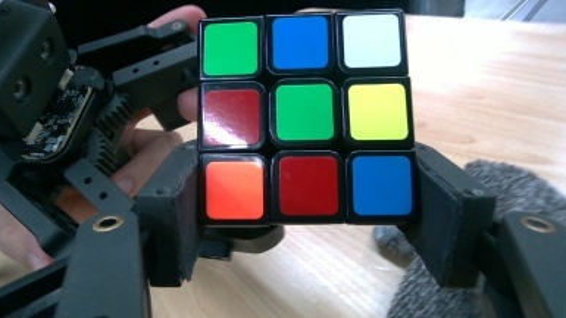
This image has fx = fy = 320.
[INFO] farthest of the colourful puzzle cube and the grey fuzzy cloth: grey fuzzy cloth
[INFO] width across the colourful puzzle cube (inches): 2.3
